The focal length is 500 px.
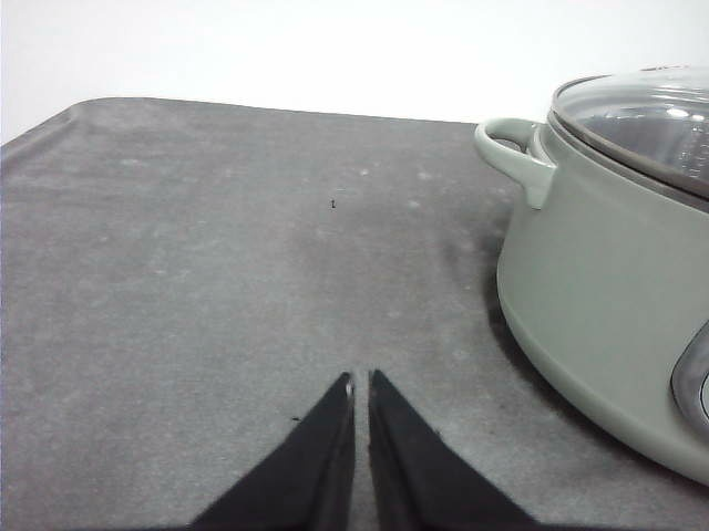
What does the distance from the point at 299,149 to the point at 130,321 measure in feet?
1.090

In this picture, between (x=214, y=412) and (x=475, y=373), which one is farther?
(x=475, y=373)

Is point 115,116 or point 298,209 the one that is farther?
point 115,116

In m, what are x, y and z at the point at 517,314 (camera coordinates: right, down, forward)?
(0.084, 0.028, 0.285)

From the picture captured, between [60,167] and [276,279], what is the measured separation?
291 millimetres

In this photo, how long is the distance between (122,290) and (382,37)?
1.621ft

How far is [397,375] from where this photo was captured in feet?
0.961

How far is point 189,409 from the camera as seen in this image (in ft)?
0.858

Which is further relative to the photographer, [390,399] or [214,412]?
[214,412]

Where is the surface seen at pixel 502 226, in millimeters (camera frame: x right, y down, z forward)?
(123, -35, 464)

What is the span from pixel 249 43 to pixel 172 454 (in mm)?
583

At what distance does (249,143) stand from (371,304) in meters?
0.335

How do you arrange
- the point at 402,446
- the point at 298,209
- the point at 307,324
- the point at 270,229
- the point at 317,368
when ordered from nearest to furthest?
the point at 402,446 → the point at 317,368 → the point at 307,324 → the point at 270,229 → the point at 298,209

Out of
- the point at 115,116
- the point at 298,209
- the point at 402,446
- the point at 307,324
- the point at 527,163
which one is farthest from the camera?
the point at 115,116

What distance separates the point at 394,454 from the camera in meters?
0.089

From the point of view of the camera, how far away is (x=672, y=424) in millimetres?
214

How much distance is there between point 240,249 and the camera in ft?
1.300

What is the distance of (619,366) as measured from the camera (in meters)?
0.225

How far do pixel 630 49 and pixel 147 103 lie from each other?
2.179 ft

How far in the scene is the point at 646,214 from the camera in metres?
0.201

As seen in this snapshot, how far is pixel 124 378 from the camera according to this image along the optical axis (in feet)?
0.905

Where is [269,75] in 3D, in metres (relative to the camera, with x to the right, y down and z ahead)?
(-0.137, -0.261, 0.697)

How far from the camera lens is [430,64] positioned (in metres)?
0.691
